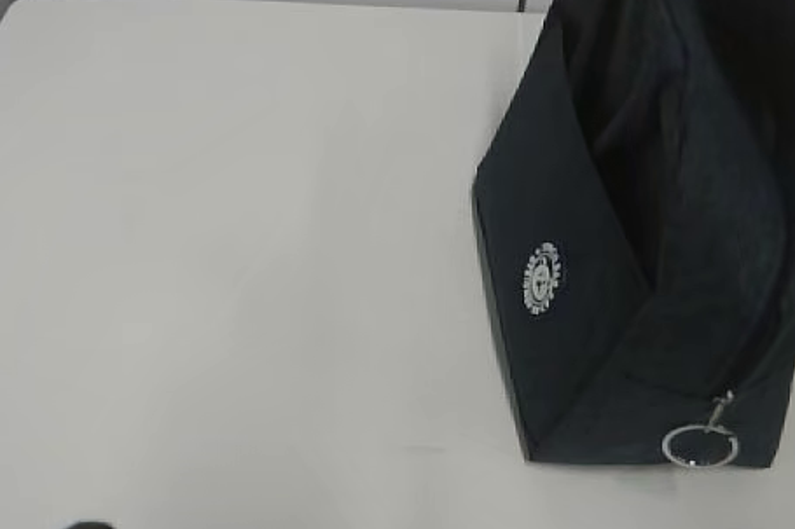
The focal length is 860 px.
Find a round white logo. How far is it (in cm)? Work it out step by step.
Position in the image: (544, 267)
Opposite edges: (529, 310), (555, 245)
Size in the image = √((555 − 529)² + (310 − 245)²) = 70 px
Physical size ≈ 3.5 cm
Distance = focal length × physical size / size in the image = 860 × 3.5 / 70 = 43.0 cm
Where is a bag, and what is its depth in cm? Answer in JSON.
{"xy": [675, 192], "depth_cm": 30.6}
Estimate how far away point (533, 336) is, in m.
0.41
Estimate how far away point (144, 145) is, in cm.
56.6
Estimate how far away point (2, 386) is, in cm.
44.3
